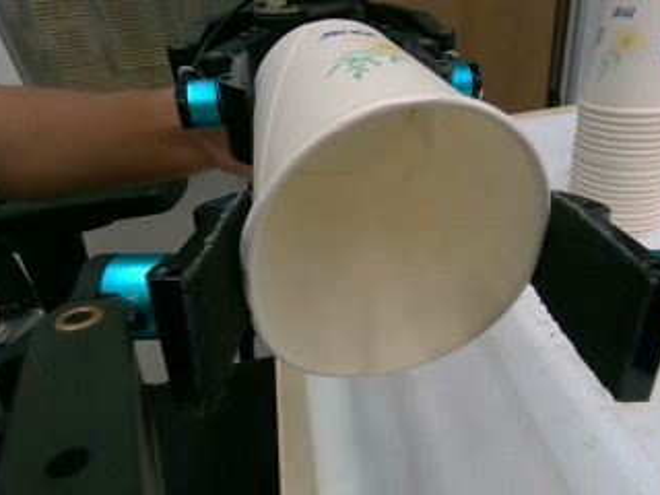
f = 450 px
farther of the point at [613, 23] and the point at [551, 386]: the point at [613, 23]
farther of the point at [452, 339] and the point at [40, 384]: the point at [452, 339]
farther of the point at [308, 349] and the point at [650, 225]: the point at [650, 225]
the point at [607, 256] depth (from camera): 8.1 centimeters
Distance (the point at [607, 256], the point at [308, 349]): 6.5 centimeters
Euclidean distance the point at [40, 384] to the point at [452, 339]: 9.2 centimeters
the point at [613, 23] to the point at [650, 225] dist: 14.7 centimeters
